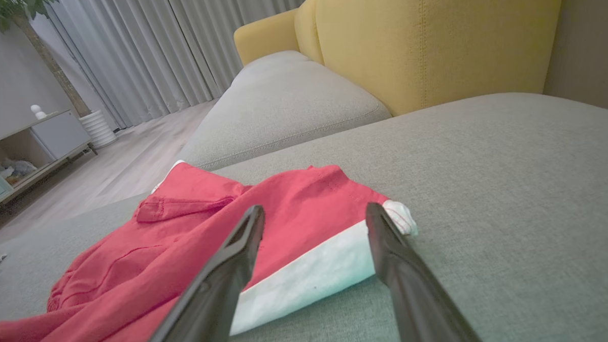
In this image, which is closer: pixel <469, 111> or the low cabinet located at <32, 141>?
Pixel <469, 111>
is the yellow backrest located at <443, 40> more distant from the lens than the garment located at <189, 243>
Yes
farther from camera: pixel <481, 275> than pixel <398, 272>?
Yes
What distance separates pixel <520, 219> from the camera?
16.6 cm
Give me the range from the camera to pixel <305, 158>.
33.9 cm
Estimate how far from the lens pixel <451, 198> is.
20.0 cm
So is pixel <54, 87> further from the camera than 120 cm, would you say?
Yes
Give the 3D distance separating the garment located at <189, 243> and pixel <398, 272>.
15.5 cm
